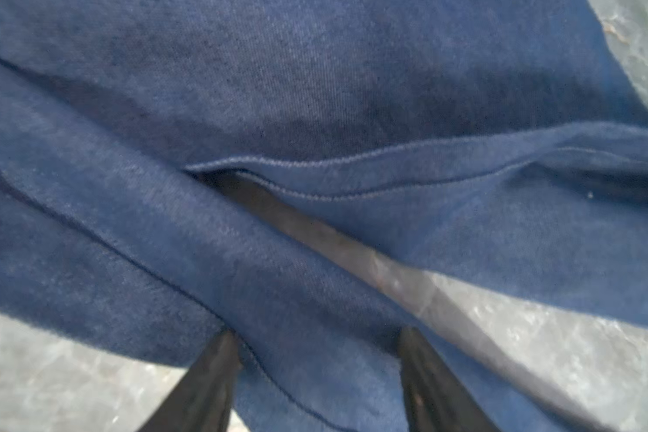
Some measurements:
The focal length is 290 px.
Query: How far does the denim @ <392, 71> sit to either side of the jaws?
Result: right by 3.1 cm
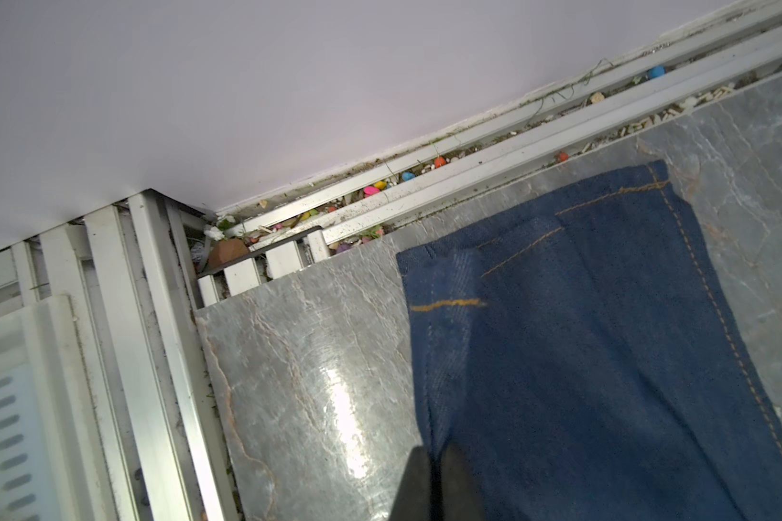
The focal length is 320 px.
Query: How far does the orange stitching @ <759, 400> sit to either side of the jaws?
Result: right by 17.8 cm
